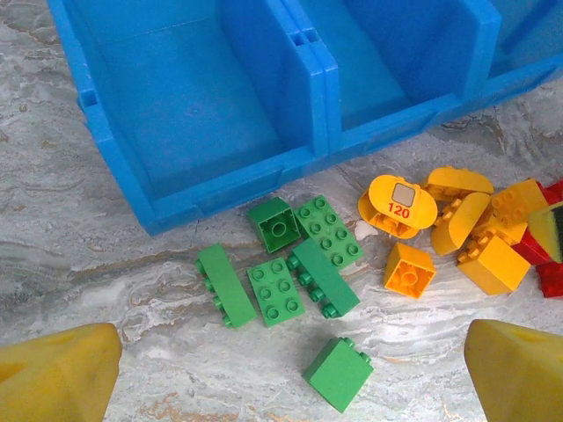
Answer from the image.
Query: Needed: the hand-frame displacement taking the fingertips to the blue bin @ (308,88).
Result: Right: 1.2 centimetres, then up: 4.6 centimetres, then forward: 18.6 centimetres.
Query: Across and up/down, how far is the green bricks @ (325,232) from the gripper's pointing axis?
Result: Right: 3.0 centimetres, then down: 7.1 centimetres.
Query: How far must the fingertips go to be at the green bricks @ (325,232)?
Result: About 20.4 centimetres.
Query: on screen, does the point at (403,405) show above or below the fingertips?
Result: Below.
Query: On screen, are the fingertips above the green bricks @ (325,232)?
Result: No.
